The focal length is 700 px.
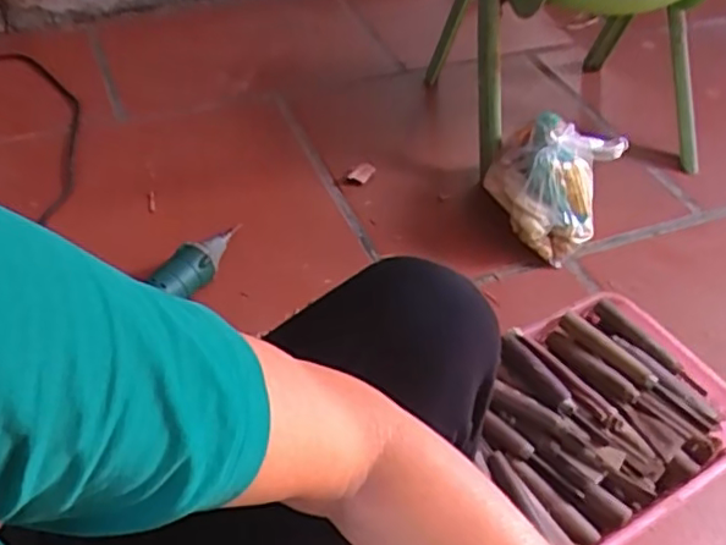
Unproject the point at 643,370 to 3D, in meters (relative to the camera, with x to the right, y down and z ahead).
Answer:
(0.306, 0.107, 0.768)

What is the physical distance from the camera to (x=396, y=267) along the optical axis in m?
0.44

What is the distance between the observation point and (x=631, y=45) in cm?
141.0

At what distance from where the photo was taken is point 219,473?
9.58 inches

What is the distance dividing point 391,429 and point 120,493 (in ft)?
0.47

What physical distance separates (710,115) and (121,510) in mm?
1417

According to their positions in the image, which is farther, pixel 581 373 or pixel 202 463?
pixel 581 373

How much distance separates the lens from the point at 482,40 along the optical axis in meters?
1.06

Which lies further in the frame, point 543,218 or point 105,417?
point 543,218

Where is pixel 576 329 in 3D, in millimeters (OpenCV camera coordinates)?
(243, 65, 804)

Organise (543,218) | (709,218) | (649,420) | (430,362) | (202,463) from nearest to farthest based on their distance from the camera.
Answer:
(202,463) < (430,362) < (649,420) < (543,218) < (709,218)

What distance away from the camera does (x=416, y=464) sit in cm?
33.1

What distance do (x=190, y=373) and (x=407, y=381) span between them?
209 mm

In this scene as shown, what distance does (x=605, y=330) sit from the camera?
0.82m

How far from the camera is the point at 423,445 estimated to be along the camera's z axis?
1.105 ft

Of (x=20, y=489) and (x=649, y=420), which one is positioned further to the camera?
(x=649, y=420)

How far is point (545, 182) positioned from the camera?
3.087 ft

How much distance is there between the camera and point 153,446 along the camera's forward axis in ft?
0.71

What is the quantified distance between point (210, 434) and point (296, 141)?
36.01 inches

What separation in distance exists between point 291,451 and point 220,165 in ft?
2.94

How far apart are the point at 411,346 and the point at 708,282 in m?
0.74

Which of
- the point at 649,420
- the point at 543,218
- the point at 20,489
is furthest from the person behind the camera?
the point at 543,218

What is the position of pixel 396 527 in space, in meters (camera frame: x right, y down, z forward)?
(0.016, 0.120, 0.331)
